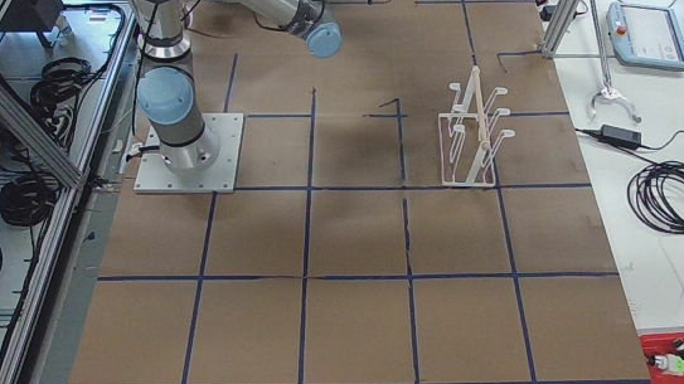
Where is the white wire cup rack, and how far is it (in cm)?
(469, 140), 124.4 cm
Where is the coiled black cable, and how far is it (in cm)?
(665, 197), 121.5 cm
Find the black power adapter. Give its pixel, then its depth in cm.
(624, 136), 132.7 cm
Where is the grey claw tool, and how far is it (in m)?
(607, 88), 1.418 m
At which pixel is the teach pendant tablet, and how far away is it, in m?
(644, 37), 1.516 m
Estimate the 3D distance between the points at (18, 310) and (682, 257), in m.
2.12
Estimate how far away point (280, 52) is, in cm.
142.7
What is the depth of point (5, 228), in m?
1.87
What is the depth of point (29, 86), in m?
2.25
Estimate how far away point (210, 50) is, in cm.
143.2
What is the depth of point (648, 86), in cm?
144.3
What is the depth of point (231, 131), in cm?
125.6
